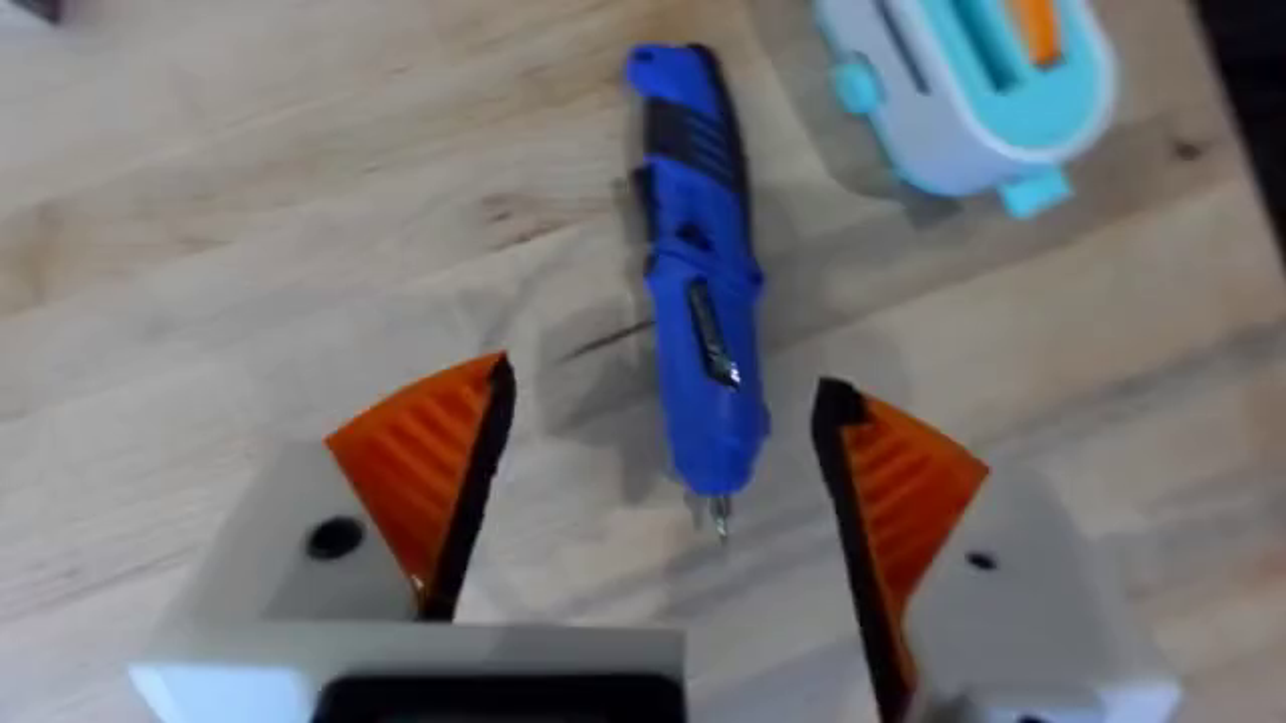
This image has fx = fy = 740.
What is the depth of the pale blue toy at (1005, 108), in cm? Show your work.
Real span ~ 10.5 cm
Opposite edges: (846, 108), (1112, 108)
Apparent span = 1112 - 846 = 266 px
Distance = focal length * real span / apparent span = 740 * 10.5 / 266 = 29.2 cm
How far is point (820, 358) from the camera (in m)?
0.364
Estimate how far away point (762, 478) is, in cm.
36.2
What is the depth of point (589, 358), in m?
0.357
